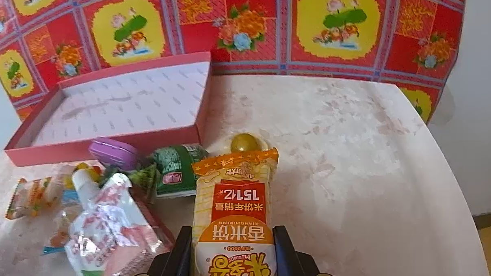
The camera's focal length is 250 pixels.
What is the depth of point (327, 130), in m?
0.239
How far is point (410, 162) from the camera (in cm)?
20.1
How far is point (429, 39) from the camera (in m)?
0.245
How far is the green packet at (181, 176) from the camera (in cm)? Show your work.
Actual span: about 3.8 cm
Opposite edges: (178, 145), (184, 195)
Span in the image = sqrt((184 - 178)^2 + (195 - 145)^2) = 50 px
Distance from the camera = focal length * actual span / span in the image = 250 * 3.8 / 50 = 19.0 cm
